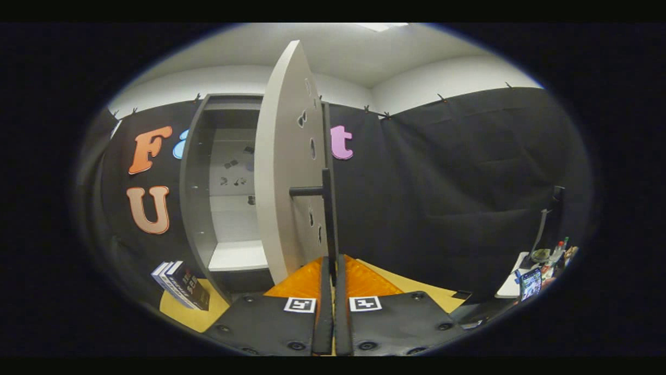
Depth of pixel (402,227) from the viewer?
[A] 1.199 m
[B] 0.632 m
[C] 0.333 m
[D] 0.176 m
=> A
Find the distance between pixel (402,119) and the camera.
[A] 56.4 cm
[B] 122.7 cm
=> B
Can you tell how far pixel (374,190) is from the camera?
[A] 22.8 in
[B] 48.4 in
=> B
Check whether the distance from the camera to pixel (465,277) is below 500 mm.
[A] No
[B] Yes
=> A
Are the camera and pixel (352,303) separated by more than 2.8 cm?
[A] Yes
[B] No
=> A
